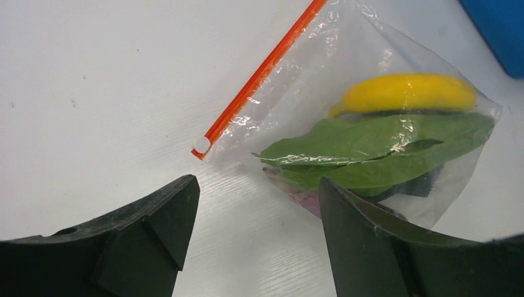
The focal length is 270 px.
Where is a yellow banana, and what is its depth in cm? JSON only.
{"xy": [408, 91], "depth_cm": 25.7}
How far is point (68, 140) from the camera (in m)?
0.329
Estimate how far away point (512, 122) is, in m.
0.360
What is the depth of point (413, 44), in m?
0.370
